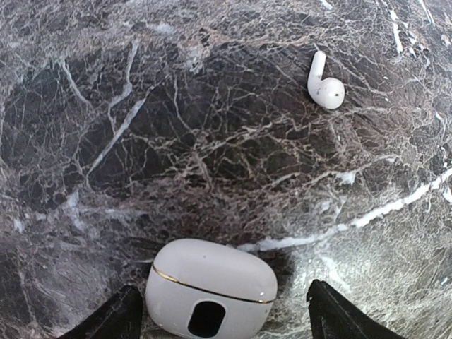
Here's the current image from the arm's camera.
(1) Which of the earbud and the white charging case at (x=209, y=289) sits nearer to my fingertips?
A) the white charging case
B) the earbud
Solution: A
(2) What translation of the gripper, in its own frame, lands the fingertips on the lid?
Solution: Left by 5 millimetres, then up by 19 millimetres, then forward by 1 millimetre
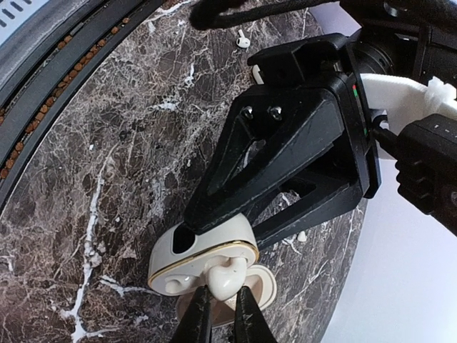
(3) What translation of the gripper, in its own frame, lands the fingertips on the white stemmed plastic earbud at (x=224, y=280)?
Solution: Right by 1 millimetre, then up by 12 millimetres, then back by 1 millimetre
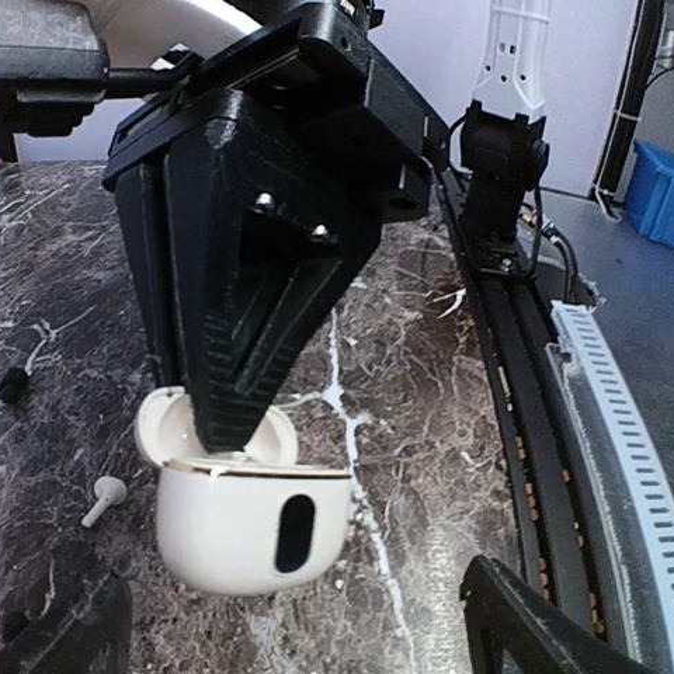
(4) What translation of the gripper, in its own frame, lands the fingertips on the charging case at (x=250, y=523)?
Solution: Left by 10 millimetres, then up by 14 millimetres, then forward by 8 millimetres
